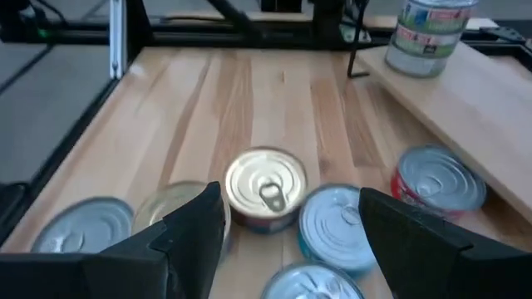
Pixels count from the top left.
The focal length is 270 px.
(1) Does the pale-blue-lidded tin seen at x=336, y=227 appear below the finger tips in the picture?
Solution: yes
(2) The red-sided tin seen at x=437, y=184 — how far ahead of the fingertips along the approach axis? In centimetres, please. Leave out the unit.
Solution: 15.4
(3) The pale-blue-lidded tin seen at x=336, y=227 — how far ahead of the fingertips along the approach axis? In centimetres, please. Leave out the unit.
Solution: 11.0
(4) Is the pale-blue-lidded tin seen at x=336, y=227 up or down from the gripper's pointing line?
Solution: down
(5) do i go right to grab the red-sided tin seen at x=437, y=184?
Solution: yes
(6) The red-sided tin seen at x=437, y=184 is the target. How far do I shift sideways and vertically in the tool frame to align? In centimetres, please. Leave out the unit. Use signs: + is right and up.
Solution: [16.4, -7.4]
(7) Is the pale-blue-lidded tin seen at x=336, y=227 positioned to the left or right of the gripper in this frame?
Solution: right
